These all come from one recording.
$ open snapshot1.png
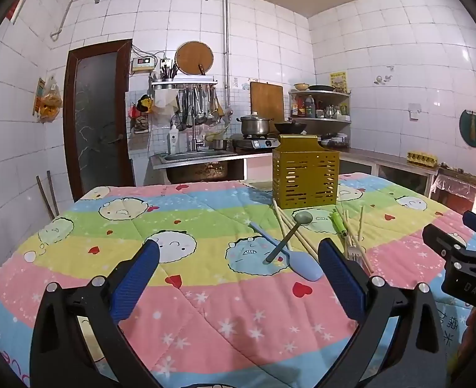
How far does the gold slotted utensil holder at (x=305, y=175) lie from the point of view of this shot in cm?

41.3

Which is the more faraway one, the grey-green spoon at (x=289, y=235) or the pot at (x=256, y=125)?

pot

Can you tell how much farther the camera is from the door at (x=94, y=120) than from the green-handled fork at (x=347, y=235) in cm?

95.0

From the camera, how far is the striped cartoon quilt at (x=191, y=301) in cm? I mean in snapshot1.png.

18.9

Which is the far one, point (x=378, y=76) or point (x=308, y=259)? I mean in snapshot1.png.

point (x=378, y=76)

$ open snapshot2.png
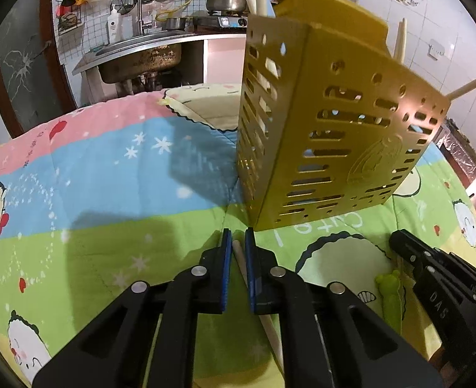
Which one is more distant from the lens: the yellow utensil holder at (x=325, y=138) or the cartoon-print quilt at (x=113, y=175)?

cartoon-print quilt

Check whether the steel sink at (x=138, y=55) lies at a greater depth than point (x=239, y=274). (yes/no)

yes

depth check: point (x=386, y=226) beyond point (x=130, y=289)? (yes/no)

yes

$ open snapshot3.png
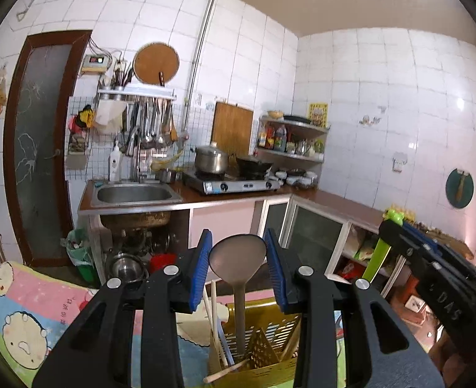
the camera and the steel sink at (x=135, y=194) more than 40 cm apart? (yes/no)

yes

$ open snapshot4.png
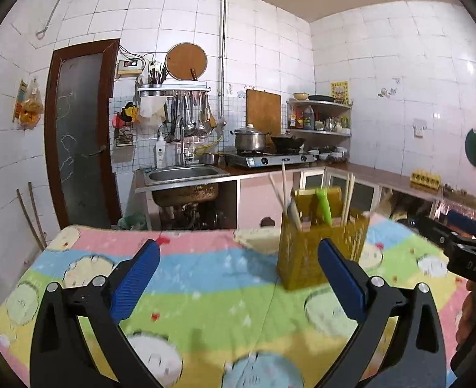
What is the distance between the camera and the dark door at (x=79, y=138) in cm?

109.3

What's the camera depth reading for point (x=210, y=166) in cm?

145.4

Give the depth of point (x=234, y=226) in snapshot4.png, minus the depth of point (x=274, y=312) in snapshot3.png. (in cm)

111.5

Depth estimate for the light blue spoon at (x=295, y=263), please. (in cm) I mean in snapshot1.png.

24.3

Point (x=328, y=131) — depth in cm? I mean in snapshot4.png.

179.5

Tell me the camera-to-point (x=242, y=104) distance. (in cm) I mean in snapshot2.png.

12.1

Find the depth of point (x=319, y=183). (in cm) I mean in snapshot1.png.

42.0

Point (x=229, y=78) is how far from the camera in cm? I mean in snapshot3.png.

154.8

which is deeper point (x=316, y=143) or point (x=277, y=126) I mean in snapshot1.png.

point (x=277, y=126)

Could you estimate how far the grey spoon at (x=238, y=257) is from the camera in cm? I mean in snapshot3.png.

11.1

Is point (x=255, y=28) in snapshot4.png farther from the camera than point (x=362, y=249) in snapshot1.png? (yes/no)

yes

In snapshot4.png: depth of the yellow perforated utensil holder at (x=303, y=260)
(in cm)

28.4

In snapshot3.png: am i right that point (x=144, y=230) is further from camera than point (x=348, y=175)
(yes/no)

no

